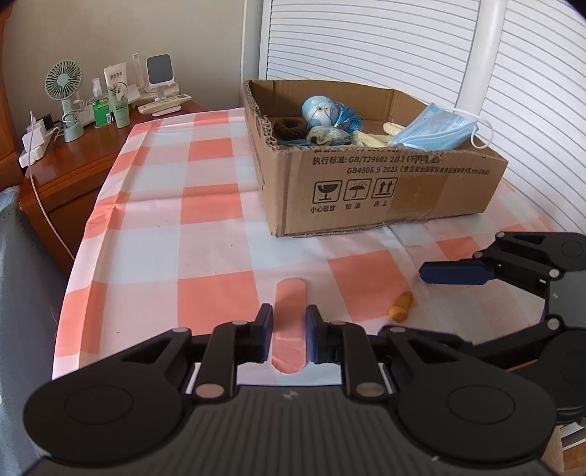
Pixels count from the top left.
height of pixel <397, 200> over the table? 3.2 centimetres
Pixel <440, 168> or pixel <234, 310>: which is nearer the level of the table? pixel <234, 310>
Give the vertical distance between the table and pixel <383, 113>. 2.4 centimetres
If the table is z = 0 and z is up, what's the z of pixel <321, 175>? 5.9 centimetres
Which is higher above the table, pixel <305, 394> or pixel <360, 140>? pixel <305, 394>
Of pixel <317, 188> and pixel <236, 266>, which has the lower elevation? pixel <236, 266>
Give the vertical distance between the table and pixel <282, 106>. 2.8 centimetres
